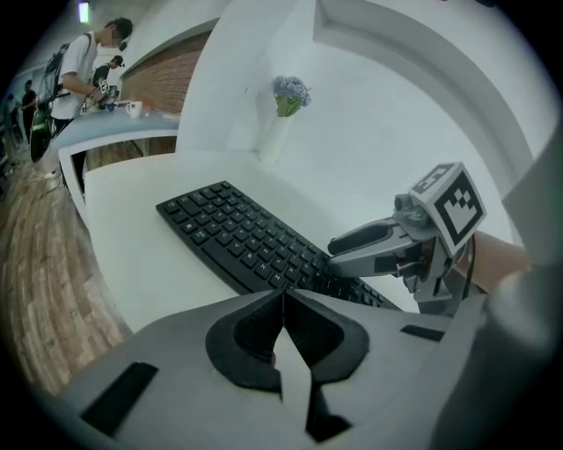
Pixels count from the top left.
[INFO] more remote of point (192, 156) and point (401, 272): point (192, 156)
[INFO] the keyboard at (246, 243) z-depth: 161 millimeters
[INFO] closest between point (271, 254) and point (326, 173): point (271, 254)
